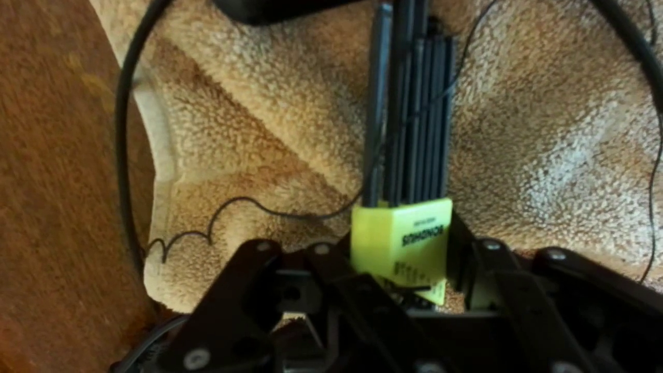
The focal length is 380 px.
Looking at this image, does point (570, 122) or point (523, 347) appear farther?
point (570, 122)

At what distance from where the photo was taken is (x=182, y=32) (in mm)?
129

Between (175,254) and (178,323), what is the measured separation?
61mm

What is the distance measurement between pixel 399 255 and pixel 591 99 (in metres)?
0.108

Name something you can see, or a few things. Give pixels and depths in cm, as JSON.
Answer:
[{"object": "yellow sleeve", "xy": [404, 243], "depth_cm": 13.1}, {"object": "towel", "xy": [565, 149], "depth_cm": 16.6}]

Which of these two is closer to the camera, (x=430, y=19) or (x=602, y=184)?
(x=430, y=19)

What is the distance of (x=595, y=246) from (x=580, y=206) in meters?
0.024

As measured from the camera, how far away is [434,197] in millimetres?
138

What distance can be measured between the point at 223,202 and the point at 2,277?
0.121 m

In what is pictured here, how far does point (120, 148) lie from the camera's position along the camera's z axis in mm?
156

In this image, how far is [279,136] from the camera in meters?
0.148

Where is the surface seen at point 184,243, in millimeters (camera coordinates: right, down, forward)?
(-62, 23, 158)

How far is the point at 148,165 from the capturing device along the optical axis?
0.535 feet

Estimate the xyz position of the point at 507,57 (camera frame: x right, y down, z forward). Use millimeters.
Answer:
(68, -52, 150)

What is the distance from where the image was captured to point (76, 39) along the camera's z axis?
0.454ft

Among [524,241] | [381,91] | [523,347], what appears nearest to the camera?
[523,347]

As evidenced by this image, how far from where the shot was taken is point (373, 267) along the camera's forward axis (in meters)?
0.131

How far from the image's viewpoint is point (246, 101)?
0.459ft
